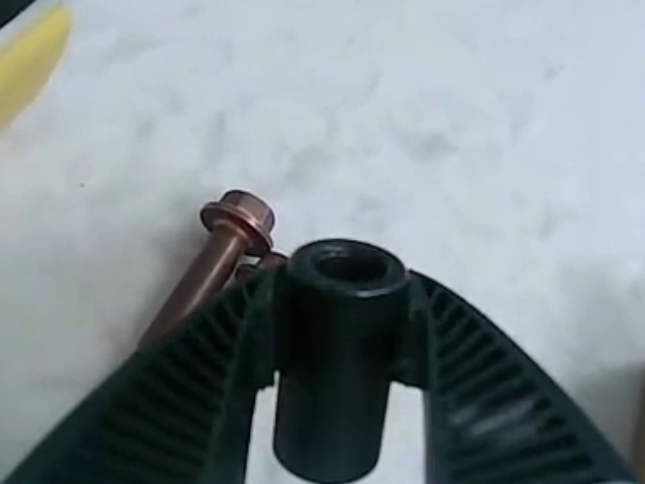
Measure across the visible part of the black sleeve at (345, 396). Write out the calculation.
True size ≈ 4.3 cm
Edge pixels: (343, 483), (351, 241)
Size in the image = √((351 − 343)² + (483 − 241)²) = 242 px
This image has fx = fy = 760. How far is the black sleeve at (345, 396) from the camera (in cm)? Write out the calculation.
Depth = focal length × true size / size in the image = 760 × 4.3 / 242 = 13.5 cm
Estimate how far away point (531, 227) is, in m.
0.235
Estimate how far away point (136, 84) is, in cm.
21.9
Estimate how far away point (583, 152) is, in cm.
25.9
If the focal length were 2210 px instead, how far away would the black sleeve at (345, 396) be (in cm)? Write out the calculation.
Depth = focal length × true size / size in the image = 2210 × 4.3 / 242 = 39.3 cm
